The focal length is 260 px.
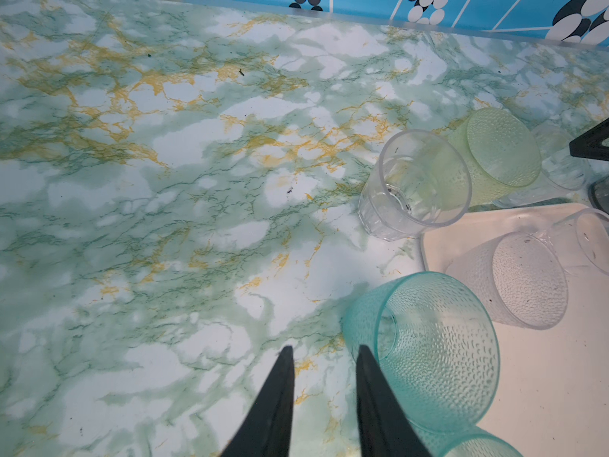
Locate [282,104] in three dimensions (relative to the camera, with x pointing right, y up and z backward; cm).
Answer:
(-2.5, 14.4, -31.0)

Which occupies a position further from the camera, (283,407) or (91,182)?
(91,182)

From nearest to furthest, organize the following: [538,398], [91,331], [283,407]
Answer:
[283,407], [91,331], [538,398]

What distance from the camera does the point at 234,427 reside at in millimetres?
226

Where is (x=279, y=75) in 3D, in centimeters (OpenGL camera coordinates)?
(-3.0, 18.3, -31.9)

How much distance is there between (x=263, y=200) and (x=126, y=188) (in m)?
0.132

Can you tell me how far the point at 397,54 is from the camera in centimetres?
35.5

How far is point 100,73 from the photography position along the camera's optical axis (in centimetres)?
28.9

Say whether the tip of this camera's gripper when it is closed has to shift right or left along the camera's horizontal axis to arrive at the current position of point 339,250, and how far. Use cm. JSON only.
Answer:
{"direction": "right", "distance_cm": 3.2}

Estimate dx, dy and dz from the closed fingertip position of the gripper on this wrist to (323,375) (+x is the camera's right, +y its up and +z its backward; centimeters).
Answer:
(1.2, -8.0, -14.5)

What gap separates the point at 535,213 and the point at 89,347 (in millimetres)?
492

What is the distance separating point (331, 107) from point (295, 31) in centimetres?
12.3

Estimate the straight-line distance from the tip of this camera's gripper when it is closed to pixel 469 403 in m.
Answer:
0.116

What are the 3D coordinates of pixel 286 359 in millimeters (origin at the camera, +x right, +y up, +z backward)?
(-5, -40, -88)

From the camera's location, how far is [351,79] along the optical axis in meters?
0.332

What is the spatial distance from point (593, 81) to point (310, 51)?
1.689 ft

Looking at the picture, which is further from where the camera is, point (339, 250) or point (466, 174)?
point (339, 250)

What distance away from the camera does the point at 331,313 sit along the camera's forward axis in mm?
256

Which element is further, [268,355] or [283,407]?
[268,355]

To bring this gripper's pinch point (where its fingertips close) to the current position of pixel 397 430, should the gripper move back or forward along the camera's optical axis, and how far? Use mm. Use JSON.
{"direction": "back", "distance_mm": 36}

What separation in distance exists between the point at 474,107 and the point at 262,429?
438 mm

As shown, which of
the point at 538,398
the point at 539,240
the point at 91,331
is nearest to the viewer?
the point at 539,240

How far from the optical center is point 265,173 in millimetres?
284

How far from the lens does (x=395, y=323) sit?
0.253m

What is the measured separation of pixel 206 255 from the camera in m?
0.256

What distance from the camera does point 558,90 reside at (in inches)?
15.03

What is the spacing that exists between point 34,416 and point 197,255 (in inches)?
5.82
